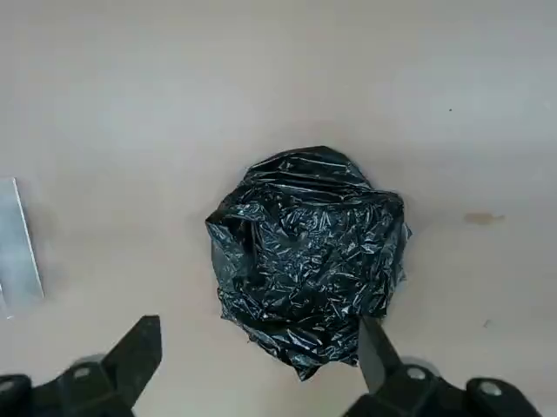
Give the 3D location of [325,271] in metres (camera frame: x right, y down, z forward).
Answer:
(0.081, 0.103, 0.600)

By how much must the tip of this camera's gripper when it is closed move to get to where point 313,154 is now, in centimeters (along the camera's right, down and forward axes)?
(6.2, -14.5, 38.1)

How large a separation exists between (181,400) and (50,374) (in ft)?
0.898

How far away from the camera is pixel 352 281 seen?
1.969 feet

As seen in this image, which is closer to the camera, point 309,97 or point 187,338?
point 309,97

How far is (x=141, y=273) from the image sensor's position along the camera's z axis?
628 millimetres

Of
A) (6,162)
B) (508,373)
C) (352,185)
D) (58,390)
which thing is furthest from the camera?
(508,373)

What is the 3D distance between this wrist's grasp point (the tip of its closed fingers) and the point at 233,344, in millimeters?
544

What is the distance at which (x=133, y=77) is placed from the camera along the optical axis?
55.2 centimetres

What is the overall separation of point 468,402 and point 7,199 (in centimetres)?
74.5

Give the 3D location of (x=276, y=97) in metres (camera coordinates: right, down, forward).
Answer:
(-0.006, -0.189, 0.549)

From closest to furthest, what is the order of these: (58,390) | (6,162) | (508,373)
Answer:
(58,390) < (6,162) < (508,373)

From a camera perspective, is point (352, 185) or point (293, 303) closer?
point (352, 185)

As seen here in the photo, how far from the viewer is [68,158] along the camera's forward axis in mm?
586

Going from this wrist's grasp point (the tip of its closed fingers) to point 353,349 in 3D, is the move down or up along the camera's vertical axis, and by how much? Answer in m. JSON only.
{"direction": "down", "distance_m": 0.179}

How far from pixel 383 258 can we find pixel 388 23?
0.373m

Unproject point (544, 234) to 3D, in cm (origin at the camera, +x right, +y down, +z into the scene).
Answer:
(46.0, 3.8, 58.2)

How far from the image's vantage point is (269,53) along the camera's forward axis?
1.756 ft

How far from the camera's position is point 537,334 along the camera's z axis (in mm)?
624

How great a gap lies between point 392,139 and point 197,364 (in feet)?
1.834

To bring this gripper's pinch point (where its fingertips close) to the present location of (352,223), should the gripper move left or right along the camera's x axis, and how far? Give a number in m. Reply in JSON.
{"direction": "right", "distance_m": 0.130}

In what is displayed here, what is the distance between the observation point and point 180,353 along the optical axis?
2.175 feet

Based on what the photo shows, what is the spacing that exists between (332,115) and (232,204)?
0.219 meters

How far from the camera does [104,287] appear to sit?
638 mm

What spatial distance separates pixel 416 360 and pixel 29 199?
781 mm

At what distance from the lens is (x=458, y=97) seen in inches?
21.21

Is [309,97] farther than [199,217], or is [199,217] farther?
[199,217]
